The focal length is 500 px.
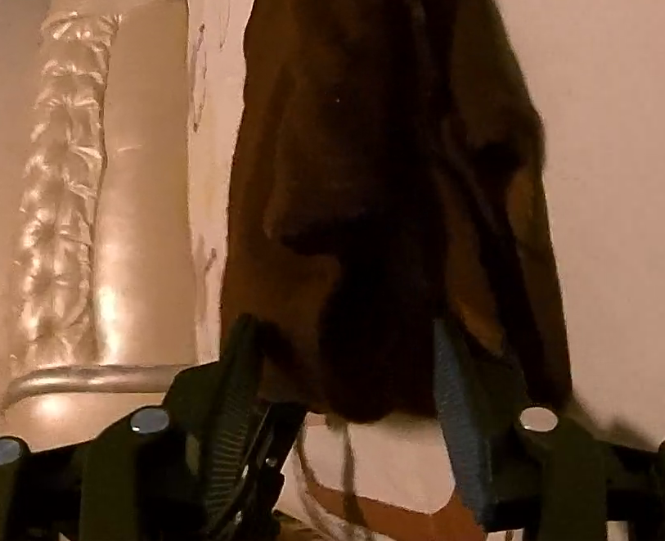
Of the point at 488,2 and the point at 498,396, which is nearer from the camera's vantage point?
the point at 498,396

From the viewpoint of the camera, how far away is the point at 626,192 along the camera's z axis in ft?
0.260

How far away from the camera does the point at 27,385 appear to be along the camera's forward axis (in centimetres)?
108.9

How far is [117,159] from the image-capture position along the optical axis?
1.286 m

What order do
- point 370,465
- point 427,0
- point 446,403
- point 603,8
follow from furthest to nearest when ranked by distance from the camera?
point 370,465 > point 427,0 > point 446,403 > point 603,8

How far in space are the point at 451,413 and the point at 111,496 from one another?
0.064 metres

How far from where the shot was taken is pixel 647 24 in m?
0.067

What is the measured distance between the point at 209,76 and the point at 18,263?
85.3cm

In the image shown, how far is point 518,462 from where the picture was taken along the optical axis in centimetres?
7.3

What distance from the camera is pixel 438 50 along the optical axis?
0.409 ft

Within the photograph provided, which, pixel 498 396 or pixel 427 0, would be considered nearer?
pixel 498 396

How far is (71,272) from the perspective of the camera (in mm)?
1202

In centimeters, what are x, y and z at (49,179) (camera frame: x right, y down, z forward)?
(-83.3, -24.1, 129.2)

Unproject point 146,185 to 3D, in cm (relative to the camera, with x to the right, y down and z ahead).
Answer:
(-49.4, -21.5, 125.8)

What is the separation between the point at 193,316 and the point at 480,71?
1139mm

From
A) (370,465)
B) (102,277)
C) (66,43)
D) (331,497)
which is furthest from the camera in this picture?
(66,43)

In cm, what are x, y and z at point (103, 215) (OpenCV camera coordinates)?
(-61.1, -13.1, 123.8)

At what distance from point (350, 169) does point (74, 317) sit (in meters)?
1.248

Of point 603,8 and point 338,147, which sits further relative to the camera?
point 338,147

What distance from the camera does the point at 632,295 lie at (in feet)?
0.263

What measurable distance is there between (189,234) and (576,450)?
4.053ft

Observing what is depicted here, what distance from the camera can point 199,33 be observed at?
106.9 cm

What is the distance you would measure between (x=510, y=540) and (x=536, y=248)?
0.082 m
